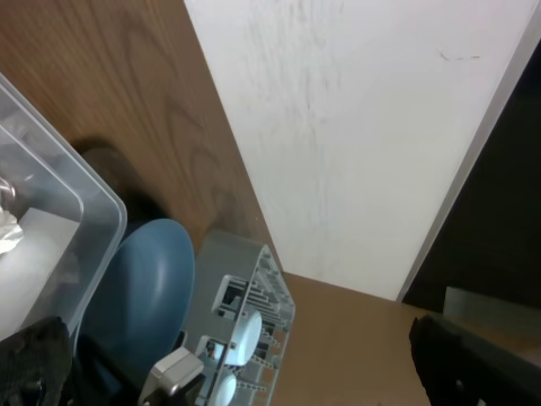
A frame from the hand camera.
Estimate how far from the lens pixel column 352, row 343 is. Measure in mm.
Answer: Approximately 1100 mm.
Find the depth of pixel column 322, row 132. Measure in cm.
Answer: Approximately 57.0 cm.
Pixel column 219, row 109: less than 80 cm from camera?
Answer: Yep.
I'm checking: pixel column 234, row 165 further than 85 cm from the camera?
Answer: Nope.
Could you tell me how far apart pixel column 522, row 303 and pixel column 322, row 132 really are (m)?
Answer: Approximately 0.810 m.
